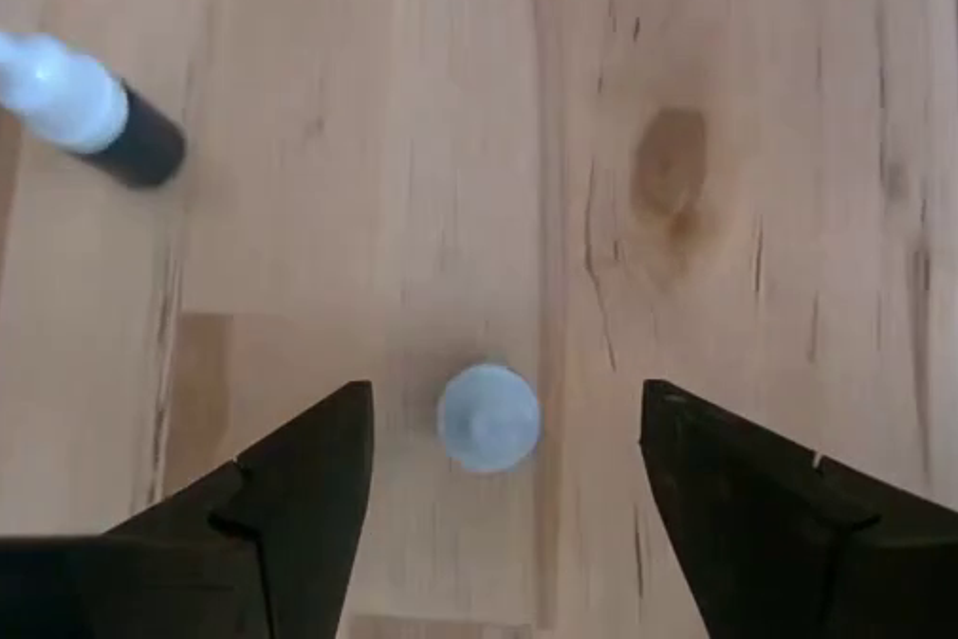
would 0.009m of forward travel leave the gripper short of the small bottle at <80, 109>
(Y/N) Y
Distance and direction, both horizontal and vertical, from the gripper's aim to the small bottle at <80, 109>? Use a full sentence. The lateral and vertical move bringing the gripper in line with the small bottle at <80, 109> is 0.080m to the left and 0.049m up.
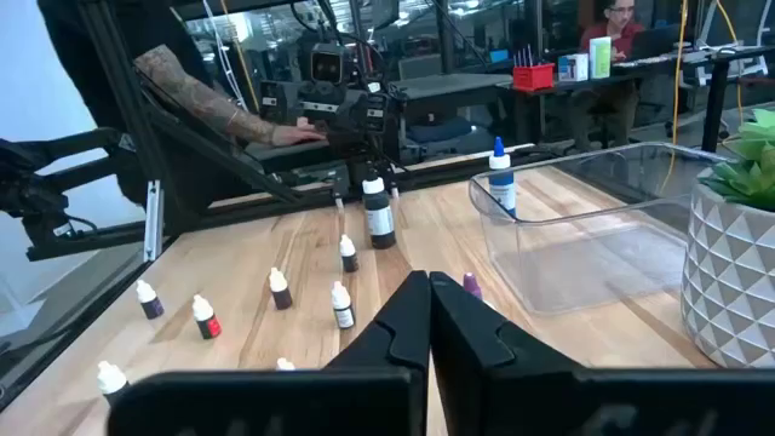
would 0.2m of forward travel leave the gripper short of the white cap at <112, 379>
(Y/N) N
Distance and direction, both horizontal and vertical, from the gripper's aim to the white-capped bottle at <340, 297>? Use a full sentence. The lateral and vertical move bringing the gripper in line with the white-capped bottle at <340, 297> is 0.061m to the left and 0.150m down.
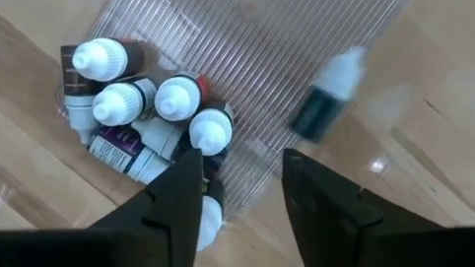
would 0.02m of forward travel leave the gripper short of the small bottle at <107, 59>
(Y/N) Y
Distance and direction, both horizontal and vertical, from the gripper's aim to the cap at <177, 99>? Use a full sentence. The lateral and vertical move bringing the gripper in line with the cap at <177, 99> is 0.025m to the left and 0.015m up.
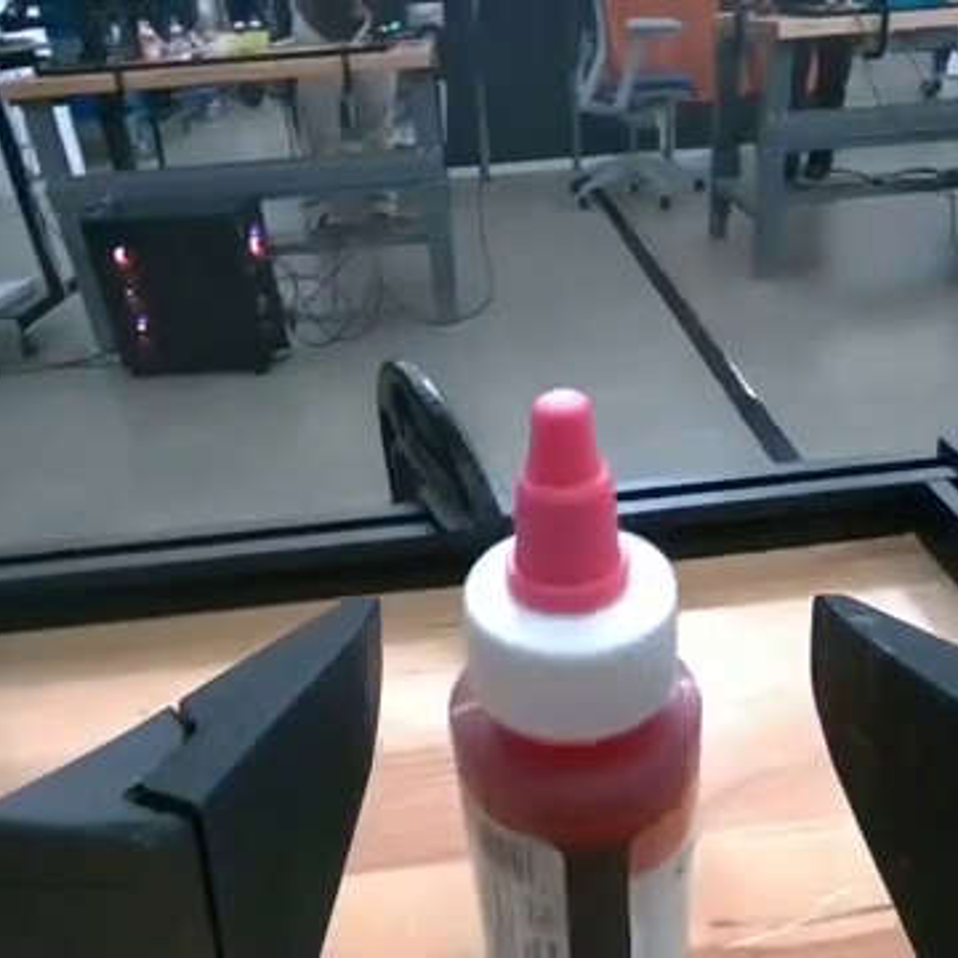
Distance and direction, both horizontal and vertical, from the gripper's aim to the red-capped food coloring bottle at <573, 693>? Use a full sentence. The lateral and vertical move bringing the gripper in line with the red-capped food coloring bottle at <573, 693> is 0.005m to the left and 0.003m down.
